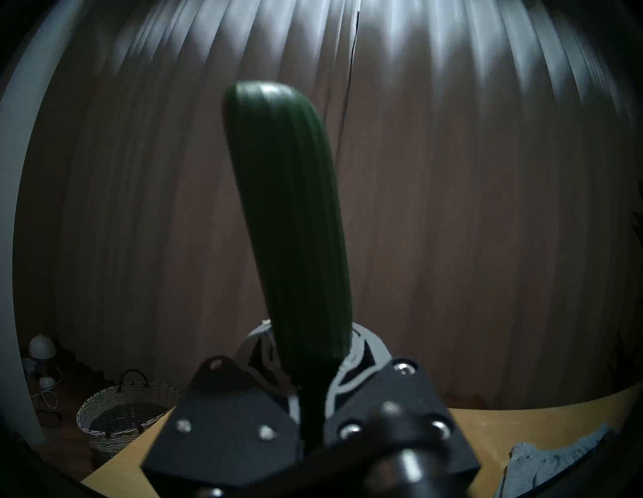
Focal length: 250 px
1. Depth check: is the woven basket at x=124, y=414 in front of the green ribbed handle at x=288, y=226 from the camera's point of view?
No
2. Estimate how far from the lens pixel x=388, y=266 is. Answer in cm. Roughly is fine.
Looks like 104 centimeters.
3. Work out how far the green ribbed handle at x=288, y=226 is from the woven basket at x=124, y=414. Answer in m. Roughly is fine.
1.27 meters
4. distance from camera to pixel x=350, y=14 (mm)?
Around 1061 millimeters.
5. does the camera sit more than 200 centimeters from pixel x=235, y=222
No
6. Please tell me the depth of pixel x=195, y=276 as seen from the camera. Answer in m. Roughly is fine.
1.13 meters or so.
